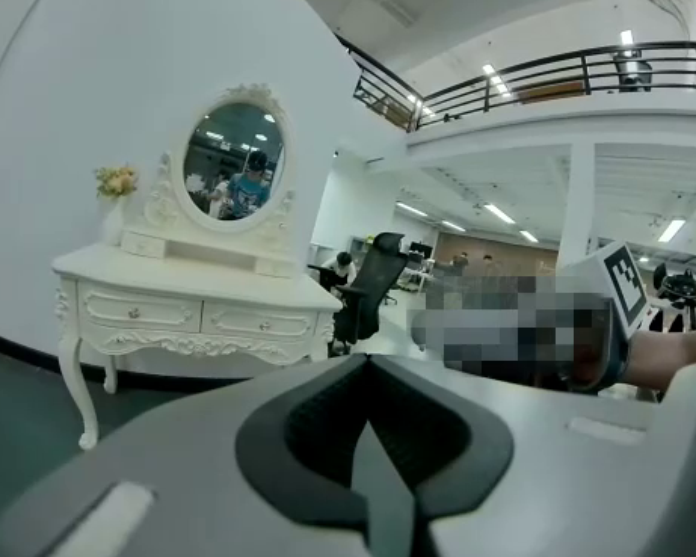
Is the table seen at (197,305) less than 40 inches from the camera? Yes.
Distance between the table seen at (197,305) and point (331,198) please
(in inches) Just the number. 139.5
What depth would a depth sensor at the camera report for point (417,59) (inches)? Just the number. 115.0
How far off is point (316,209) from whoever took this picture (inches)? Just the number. 45.1
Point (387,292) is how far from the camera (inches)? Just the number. 59.9
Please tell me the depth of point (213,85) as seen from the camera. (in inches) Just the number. 28.0
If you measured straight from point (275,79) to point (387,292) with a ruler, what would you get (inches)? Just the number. 54.8
